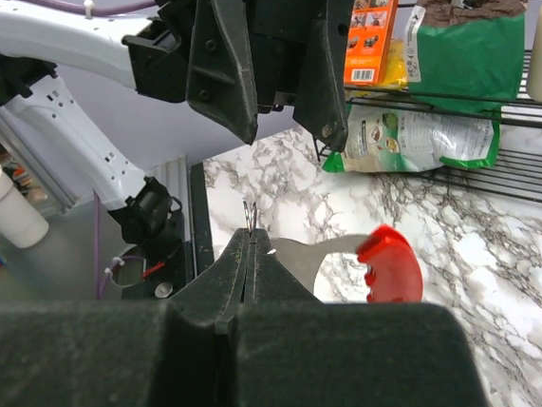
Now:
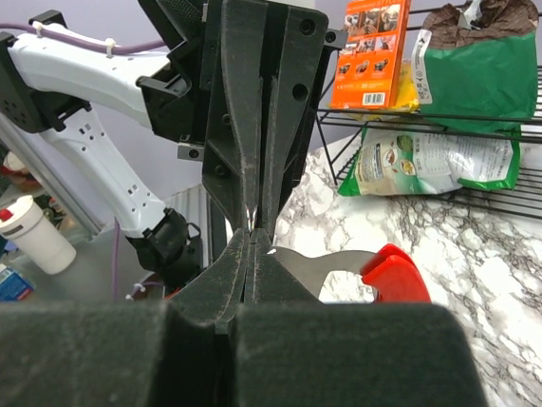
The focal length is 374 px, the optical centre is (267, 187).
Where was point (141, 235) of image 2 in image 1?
[124, 204]
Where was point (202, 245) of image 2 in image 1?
[183, 219]
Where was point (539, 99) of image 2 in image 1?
[522, 82]
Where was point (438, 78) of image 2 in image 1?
[428, 56]
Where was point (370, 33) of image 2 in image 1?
[361, 8]
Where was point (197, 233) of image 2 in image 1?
[178, 207]
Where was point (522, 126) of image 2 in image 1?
[503, 108]
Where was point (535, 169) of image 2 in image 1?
[510, 150]
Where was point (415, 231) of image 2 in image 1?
[396, 207]
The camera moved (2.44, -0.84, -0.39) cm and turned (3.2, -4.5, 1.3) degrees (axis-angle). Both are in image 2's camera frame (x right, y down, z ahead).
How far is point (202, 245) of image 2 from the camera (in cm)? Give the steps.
Same point in image 1: (183, 219)
Lens distortion: small
With the camera's turn undone = (183, 219) rotated by (-3.2, 4.5, -1.3) degrees = (214, 241)
Shift in x = 214 - 202 = 12 px
Pixels from centre = 214 - 267 = -53 px
Depth = (focal length · move right - pixels from centre · move ahead) / shift = (374 · 2.44 - (-53) · (-0.39)) / 12 = (912.56 - 20.67) / 12 = 891.89 / 12 = 74.3 cm
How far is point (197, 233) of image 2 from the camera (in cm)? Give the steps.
Same point in image 1: (178, 207)
Lens distortion: small
With the camera's turn undone = (178, 207) rotated by (-3.2, 4.5, -1.3) degrees = (209, 229)
Shift in x = 209 - 197 = 12 px
Pixels from centre = 209 - 267 = -58 px
Depth = (focal length · move right - pixels from centre · move ahead) / shift = (374 · 2.44 - (-58) · (-0.39)) / 12 = (912.56 - 22.62) / 12 = 889.94 / 12 = 74.2 cm
